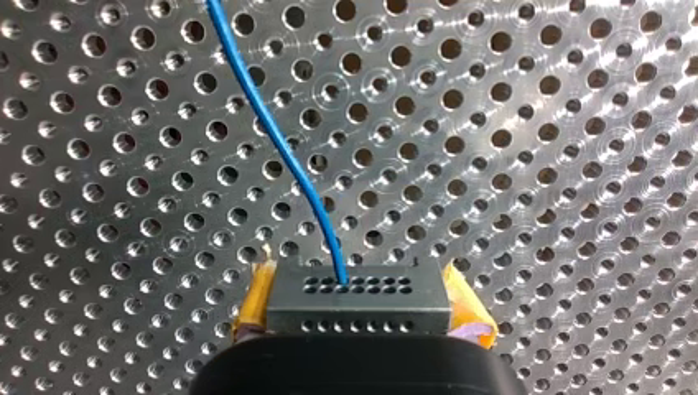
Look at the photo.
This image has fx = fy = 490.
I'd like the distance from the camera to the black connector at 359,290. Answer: Around 4.6 inches.
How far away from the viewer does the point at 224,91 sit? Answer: Around 8.1 inches.
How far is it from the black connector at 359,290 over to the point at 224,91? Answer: Around 4.9 inches.
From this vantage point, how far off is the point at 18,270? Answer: Around 9.2 inches.
